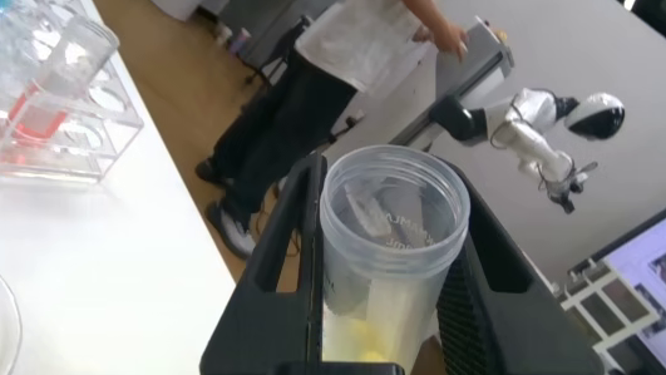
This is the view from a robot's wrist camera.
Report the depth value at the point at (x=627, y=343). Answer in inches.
It's 87.1 inches away.
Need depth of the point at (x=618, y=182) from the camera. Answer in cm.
That's 256.8 centimeters.
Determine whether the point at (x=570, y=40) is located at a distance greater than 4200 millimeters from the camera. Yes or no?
No
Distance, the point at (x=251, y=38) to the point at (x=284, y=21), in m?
They're about 0.287 meters apart.
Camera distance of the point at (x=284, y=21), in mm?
It's 3198 millimeters away.
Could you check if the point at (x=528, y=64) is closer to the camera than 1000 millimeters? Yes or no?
No
